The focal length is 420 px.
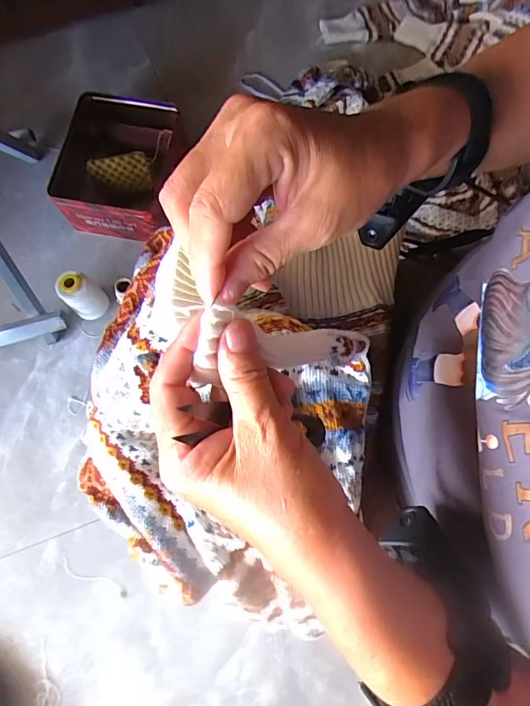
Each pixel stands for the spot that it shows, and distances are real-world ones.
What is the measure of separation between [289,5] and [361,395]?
911 mm

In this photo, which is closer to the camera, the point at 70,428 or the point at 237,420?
the point at 237,420

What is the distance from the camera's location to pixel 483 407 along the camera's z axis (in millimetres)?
224

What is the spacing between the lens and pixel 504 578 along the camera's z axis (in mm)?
209

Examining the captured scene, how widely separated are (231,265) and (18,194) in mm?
804

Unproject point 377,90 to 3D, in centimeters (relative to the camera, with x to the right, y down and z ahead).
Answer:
(22.0, -51.3, 82.2)

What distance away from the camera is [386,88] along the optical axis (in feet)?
2.81

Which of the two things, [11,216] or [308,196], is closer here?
[308,196]

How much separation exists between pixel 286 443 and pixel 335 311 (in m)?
0.20

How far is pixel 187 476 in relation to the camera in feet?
0.62

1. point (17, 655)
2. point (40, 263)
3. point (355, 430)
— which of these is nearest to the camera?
point (355, 430)

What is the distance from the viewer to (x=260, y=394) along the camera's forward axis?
194 millimetres

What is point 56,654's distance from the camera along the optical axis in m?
0.64

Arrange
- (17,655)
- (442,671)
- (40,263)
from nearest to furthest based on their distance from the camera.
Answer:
1. (442,671)
2. (17,655)
3. (40,263)

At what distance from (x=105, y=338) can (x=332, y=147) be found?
226mm

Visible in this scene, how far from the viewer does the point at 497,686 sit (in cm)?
18.8

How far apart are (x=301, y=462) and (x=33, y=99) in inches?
39.26

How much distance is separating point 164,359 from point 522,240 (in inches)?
7.64

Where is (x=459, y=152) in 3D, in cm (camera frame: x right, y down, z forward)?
(11.2, -11.5, 24.1)

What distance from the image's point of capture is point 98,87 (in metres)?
0.85

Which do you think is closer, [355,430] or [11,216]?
[355,430]

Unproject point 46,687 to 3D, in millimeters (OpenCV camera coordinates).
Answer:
(-327, 501, 629)

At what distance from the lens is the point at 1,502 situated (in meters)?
0.69
